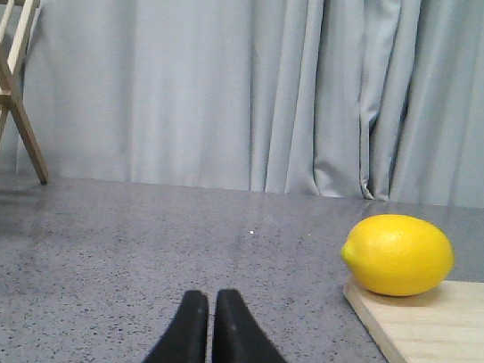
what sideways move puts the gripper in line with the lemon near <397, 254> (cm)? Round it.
right by 14 centimeters
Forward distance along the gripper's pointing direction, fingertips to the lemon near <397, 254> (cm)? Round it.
roughly 19 centimeters
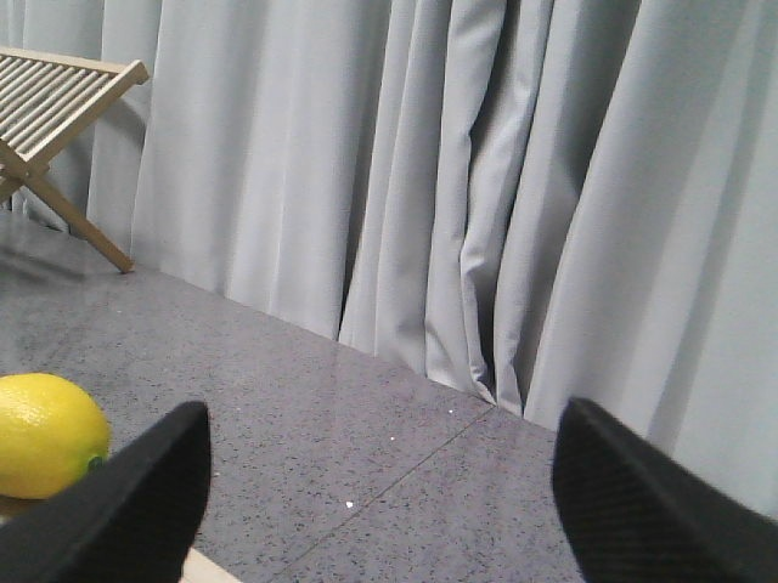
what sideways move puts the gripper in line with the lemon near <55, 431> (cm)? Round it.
left by 17 centimeters
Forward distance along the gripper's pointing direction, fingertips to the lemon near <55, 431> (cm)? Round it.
roughly 16 centimeters
